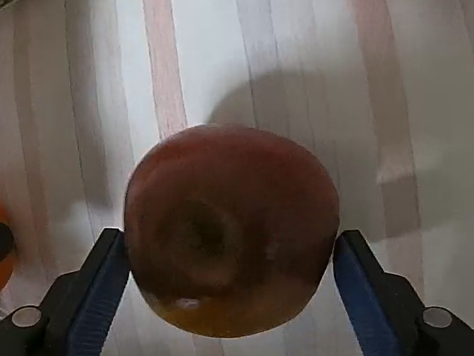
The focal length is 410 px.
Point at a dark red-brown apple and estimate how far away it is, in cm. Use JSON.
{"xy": [229, 228], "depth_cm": 9.2}
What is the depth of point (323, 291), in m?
0.141
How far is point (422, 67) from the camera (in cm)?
12.7
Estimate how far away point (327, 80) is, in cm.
13.9
